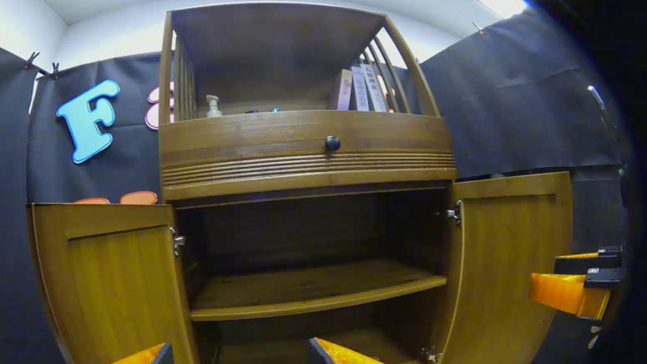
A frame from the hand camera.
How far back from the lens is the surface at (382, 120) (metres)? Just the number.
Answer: 0.477
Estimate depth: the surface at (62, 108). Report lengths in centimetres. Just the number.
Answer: 58.8
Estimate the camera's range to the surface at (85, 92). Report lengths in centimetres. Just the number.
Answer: 64.0
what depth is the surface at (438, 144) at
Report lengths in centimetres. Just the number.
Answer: 50.1
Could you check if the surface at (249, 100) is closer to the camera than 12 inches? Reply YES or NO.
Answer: NO.
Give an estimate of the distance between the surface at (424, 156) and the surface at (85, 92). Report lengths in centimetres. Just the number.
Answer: 107.7
